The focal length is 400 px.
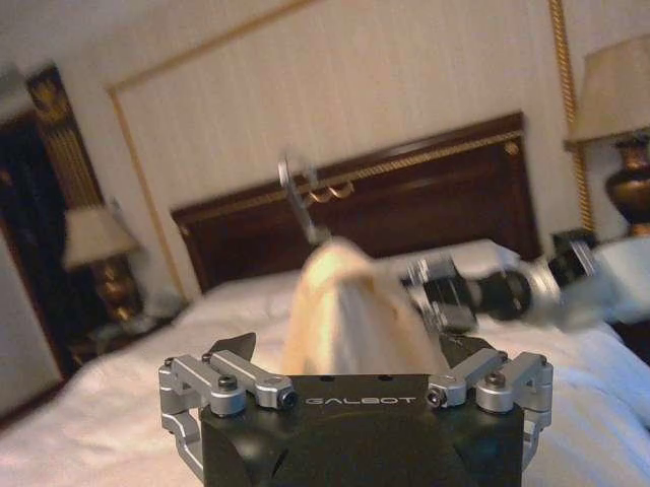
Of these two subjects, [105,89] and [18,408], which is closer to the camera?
[105,89]

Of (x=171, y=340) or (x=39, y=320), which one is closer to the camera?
(x=171, y=340)

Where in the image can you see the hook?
(299, 198)

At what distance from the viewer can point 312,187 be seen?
6.875 feet

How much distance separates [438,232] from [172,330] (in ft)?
4.364

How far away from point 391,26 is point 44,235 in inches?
120.45

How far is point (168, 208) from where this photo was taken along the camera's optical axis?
2.501 metres

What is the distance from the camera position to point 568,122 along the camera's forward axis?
1.668 m

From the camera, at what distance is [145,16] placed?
221.9 cm

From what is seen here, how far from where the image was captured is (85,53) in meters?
2.417

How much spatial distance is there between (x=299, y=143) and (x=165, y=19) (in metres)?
1.033

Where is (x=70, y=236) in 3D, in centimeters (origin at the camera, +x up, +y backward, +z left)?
(7.3, -236.3, 152.6)

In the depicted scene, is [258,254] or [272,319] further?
[258,254]

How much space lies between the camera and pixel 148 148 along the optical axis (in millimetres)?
2436

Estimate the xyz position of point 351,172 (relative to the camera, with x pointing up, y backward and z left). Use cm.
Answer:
(37.8, -199.0, -12.4)

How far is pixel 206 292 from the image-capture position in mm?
2483

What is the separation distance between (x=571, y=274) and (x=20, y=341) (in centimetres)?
386.9

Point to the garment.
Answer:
(346, 316)

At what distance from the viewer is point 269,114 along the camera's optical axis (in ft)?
6.944
